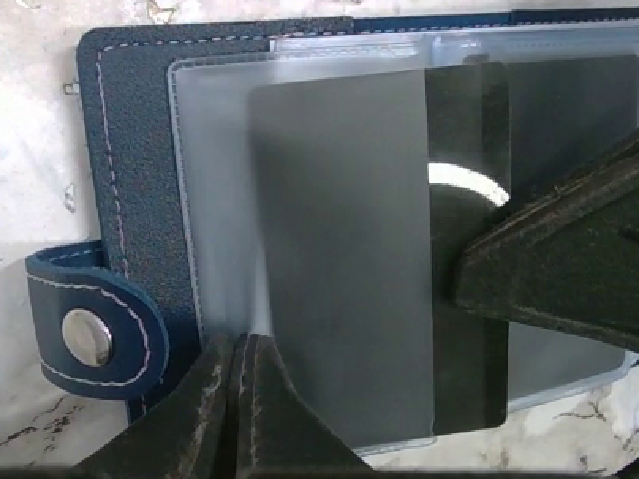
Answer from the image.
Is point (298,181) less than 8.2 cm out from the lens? No.
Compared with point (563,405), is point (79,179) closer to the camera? Yes.
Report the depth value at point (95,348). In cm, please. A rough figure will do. Roughly 13 cm from the viewpoint.
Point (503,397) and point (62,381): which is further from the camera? The farther one is point (503,397).
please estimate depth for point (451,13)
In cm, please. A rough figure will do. Estimated at 17 cm.
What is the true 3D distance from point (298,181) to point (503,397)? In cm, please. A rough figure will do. Roughly 8 cm in a straight line.
